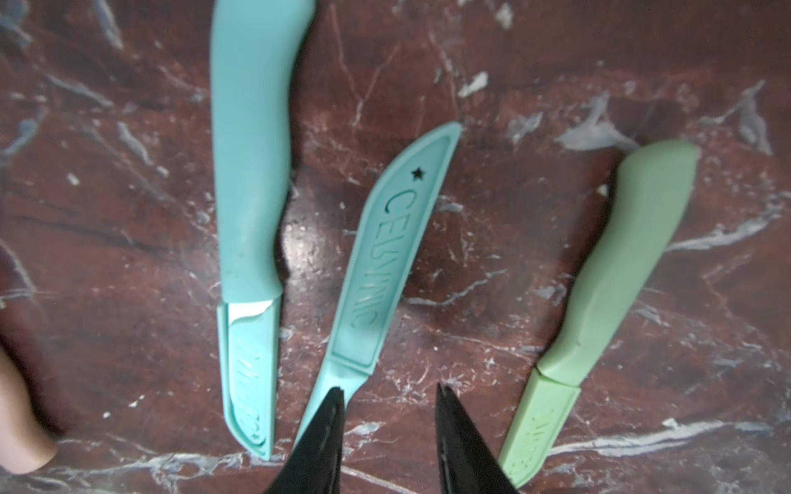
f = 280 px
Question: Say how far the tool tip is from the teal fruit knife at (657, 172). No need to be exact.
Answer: 4 in

